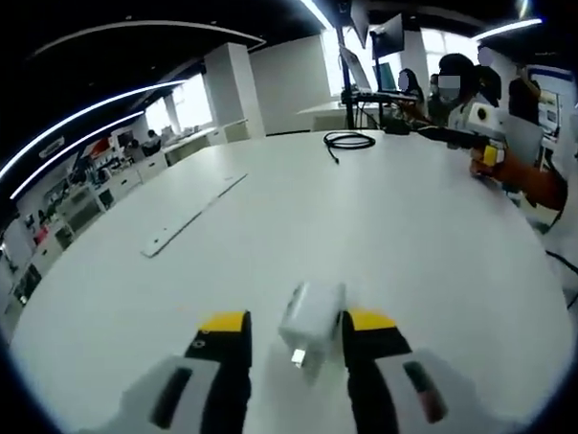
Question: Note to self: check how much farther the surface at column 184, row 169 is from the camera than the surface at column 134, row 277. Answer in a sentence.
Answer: The distance from the camera to the surface at column 184, row 169 minus the distance to the surface at column 134, row 277 comes out to 50.3cm.

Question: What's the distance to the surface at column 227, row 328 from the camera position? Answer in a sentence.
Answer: The surface at column 227, row 328 is at a depth of 8.4cm.

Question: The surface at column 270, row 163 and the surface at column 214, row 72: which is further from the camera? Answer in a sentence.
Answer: For the surface at column 270, row 163 versus the surface at column 214, row 72, the deeper object is the surface at column 214, row 72.

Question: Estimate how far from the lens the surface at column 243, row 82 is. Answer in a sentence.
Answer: The camera depth at the surface at column 243, row 82 is 354.2cm.

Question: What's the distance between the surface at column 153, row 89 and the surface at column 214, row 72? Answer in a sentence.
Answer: The direct distance between the surface at column 153, row 89 and the surface at column 214, row 72 works out to 213.8cm.

